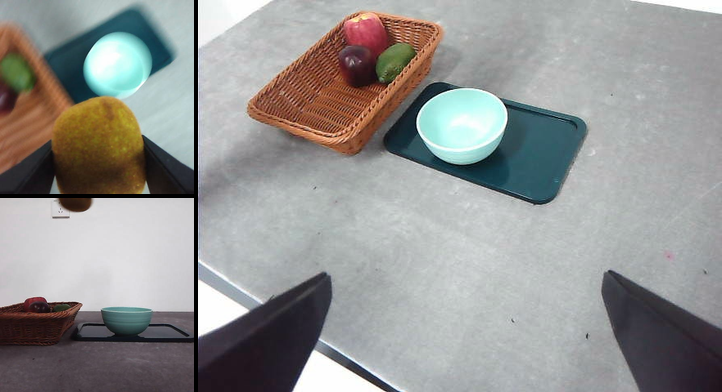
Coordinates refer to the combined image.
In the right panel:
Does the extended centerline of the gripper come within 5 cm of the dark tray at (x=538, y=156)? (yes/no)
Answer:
No.
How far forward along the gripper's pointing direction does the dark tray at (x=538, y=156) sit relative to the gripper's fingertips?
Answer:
~39 cm.
